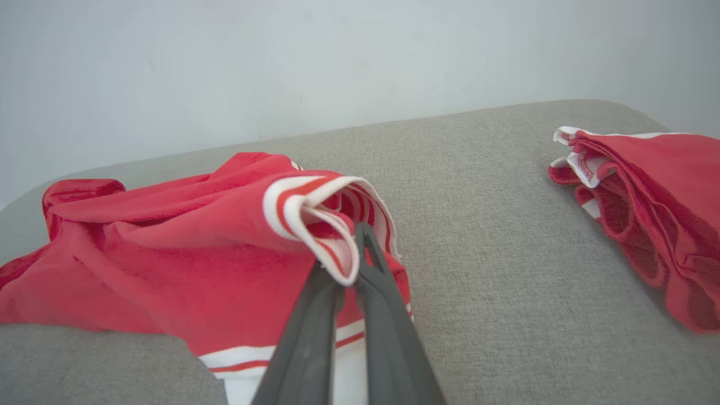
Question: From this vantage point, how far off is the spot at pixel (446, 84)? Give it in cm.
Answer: Around 51.6 centimetres.

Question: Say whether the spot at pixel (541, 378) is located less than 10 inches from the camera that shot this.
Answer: yes

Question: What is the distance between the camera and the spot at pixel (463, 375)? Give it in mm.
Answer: Somewhere near 155 millimetres.

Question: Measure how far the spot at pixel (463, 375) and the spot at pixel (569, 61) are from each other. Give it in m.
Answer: Best guess: 0.593 metres.

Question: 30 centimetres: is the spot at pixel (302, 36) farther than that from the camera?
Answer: yes

